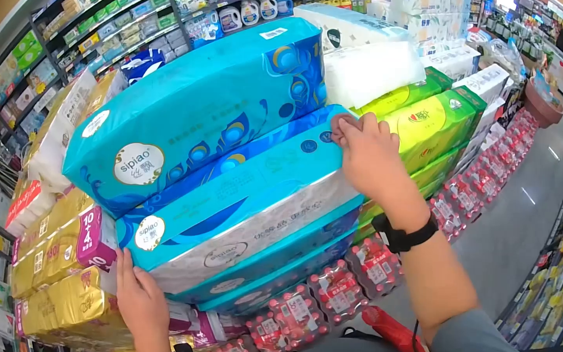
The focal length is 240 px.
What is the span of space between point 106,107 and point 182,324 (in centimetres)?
53.7

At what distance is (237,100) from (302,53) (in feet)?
0.447

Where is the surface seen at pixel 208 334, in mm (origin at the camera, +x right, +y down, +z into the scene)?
(-247, 522, 646)

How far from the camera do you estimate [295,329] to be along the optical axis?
0.761 m

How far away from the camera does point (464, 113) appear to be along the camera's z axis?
0.594 m

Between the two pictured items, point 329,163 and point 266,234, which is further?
point 266,234

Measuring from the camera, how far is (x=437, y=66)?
2.690 ft

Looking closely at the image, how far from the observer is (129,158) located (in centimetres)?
34.6

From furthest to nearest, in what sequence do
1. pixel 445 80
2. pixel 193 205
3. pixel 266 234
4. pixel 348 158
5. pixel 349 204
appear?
1. pixel 445 80
2. pixel 349 204
3. pixel 266 234
4. pixel 193 205
5. pixel 348 158

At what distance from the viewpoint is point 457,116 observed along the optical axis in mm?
592

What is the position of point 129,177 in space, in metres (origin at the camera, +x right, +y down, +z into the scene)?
(-0.271, 0.000, 0.366)

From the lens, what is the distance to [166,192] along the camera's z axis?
426 millimetres

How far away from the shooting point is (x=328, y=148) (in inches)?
16.40

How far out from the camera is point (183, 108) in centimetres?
34.6

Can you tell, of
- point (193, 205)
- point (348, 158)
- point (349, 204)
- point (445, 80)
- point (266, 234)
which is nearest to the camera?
point (348, 158)

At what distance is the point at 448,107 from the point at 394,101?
192 mm

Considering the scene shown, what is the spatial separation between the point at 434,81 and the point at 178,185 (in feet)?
2.841

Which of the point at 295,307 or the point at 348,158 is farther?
the point at 295,307

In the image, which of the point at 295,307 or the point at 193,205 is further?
the point at 295,307

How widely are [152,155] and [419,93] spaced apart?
769mm

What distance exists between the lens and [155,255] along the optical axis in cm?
35.7

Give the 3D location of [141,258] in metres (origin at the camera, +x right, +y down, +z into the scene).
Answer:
(-0.251, 0.144, 0.358)

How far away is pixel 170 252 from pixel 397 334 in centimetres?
43.8
